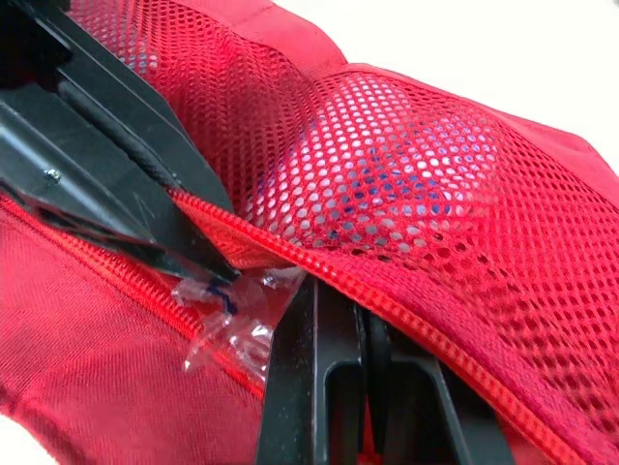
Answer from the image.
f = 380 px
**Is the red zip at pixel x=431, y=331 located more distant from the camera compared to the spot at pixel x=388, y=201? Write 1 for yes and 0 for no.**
0

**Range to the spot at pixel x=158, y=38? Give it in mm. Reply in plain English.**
Estimated at 147 mm.

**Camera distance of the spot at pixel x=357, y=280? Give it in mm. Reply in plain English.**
63 mm, roughly.

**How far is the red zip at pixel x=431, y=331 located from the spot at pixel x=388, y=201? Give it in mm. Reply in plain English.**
~47 mm

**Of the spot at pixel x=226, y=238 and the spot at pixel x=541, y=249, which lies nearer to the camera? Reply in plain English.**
Looks like the spot at pixel x=226, y=238.

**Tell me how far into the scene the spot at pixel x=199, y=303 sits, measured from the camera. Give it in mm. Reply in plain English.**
It's 98 mm away.

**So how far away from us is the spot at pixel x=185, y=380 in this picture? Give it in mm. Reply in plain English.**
Looks like 98 mm.

